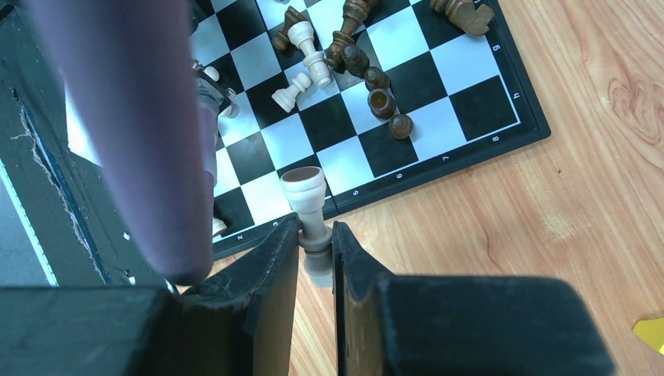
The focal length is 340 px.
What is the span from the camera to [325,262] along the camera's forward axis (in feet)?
0.46

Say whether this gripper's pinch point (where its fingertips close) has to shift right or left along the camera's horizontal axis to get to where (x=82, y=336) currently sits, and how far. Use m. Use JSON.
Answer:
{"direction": "left", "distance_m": 0.017}

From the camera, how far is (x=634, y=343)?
212mm

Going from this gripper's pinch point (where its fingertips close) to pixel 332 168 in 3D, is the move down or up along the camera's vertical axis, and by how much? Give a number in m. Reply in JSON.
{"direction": "up", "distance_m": 0.030}

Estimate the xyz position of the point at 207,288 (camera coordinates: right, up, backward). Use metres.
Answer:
(-0.027, -0.022, -0.074)

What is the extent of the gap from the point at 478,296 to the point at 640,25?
0.26 m

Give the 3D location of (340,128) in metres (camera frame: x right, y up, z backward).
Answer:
(0.008, 0.040, -0.232)

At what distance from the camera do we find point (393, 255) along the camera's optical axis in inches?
9.69

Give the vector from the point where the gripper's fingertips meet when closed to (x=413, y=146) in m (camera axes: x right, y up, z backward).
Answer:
(0.061, 0.044, -0.072)

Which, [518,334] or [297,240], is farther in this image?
[297,240]

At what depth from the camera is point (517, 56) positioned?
20.2 centimetres

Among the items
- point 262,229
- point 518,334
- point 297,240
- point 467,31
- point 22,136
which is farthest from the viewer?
point 22,136

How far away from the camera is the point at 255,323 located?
0.193 ft

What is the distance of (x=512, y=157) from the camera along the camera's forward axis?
0.726 ft

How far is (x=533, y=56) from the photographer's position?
0.21 metres

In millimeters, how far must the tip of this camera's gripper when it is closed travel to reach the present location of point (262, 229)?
114

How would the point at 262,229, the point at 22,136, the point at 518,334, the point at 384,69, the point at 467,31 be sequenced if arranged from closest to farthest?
the point at 518,334 < the point at 467,31 < the point at 384,69 < the point at 262,229 < the point at 22,136

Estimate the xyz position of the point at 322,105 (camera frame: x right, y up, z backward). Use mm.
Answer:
(-5, 56, -234)

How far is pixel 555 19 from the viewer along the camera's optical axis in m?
0.21

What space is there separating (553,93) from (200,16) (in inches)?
10.00

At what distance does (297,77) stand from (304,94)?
0.01 meters

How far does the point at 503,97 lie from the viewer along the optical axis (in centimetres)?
20.6

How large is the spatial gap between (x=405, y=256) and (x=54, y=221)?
13.09 inches

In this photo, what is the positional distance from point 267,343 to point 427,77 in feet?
0.64

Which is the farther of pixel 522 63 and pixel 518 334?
pixel 522 63
